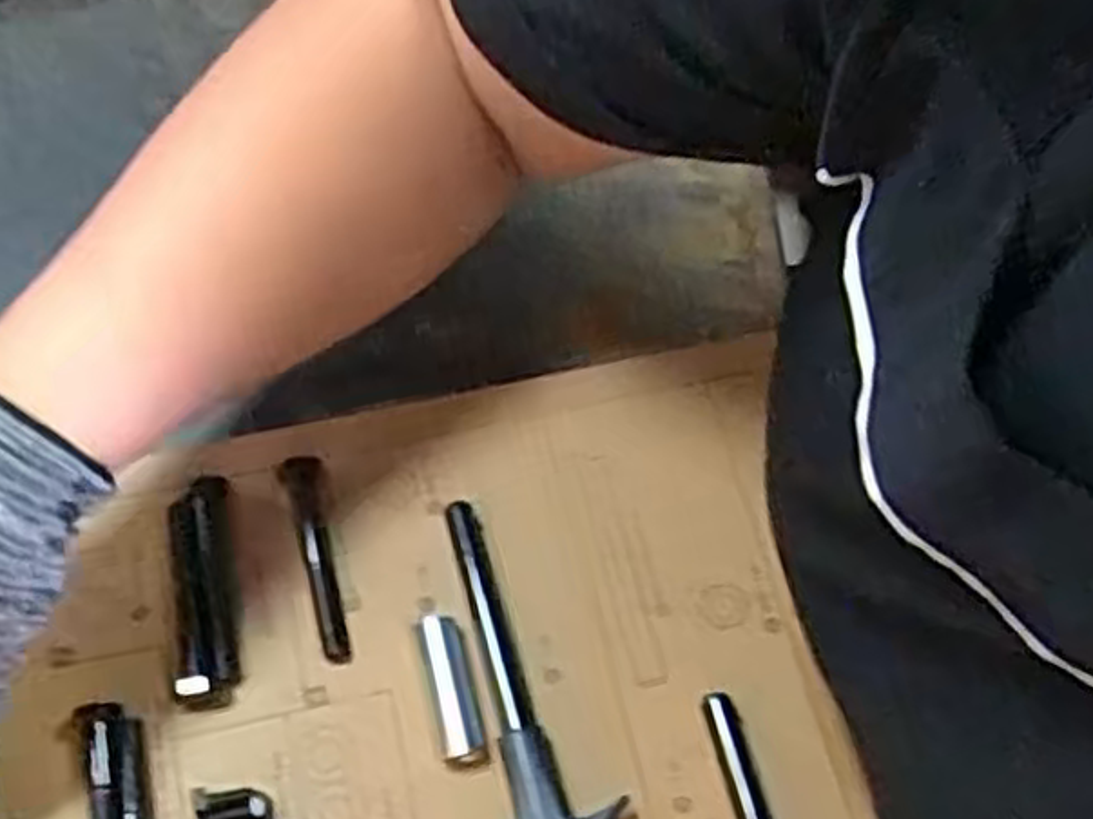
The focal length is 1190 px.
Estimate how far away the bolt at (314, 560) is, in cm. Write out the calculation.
Endpoints: (296, 456), (348, 663)
True span ≈ 7.8 cm
Span in the image = √((348 − 296)² + (663 − 456)²) = 213 px
Distance = focal length × true span ÷ span in the image = 1190 × 7.8 ÷ 213 = 43.6 cm
